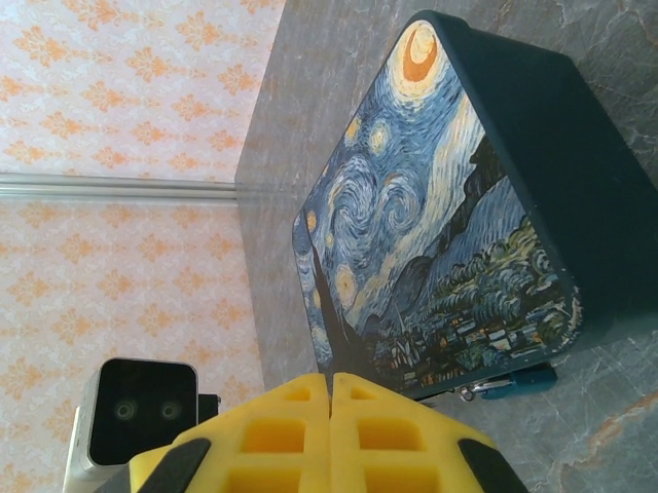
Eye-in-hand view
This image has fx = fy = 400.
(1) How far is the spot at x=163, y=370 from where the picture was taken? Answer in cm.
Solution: ~18.0 cm.
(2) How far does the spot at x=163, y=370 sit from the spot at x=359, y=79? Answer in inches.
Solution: ~10.7 in.
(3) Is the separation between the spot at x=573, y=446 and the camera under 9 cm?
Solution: No.
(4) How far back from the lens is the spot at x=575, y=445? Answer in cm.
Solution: ~17.5 cm.
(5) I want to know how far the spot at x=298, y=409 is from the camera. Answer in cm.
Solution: ~7.4 cm.
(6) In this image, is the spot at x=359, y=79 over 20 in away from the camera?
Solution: No.
